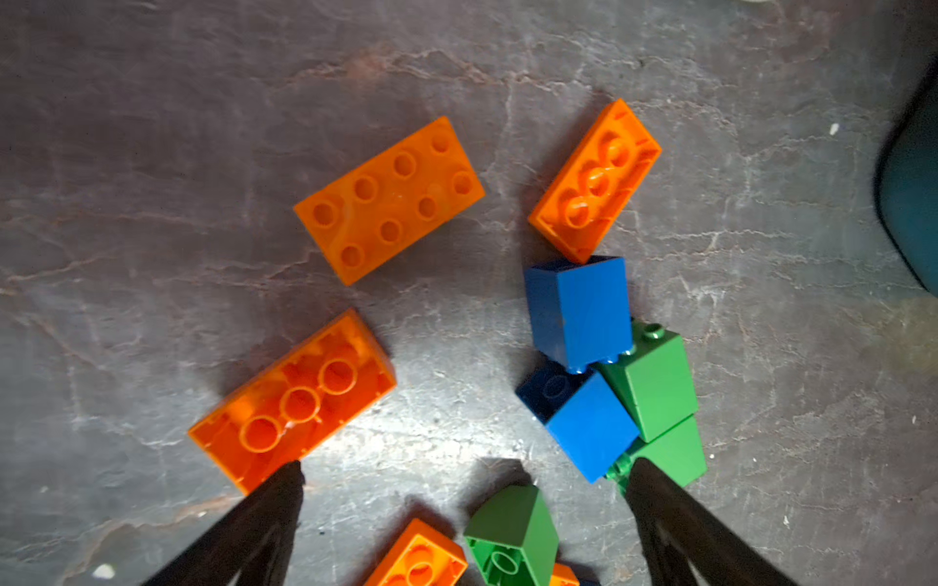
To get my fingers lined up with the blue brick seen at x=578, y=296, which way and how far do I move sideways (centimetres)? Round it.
Right 5 centimetres

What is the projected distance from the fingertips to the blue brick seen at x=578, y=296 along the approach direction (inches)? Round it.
Roughly 2 inches

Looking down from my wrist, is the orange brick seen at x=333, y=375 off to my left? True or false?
True

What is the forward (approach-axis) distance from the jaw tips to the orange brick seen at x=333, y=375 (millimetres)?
Roughly 38 millimetres

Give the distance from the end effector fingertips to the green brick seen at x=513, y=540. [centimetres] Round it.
Roughly 8 centimetres

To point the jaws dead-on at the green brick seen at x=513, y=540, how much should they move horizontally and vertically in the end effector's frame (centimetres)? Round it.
Right 2 centimetres, down 7 centimetres

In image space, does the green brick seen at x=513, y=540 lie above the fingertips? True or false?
False

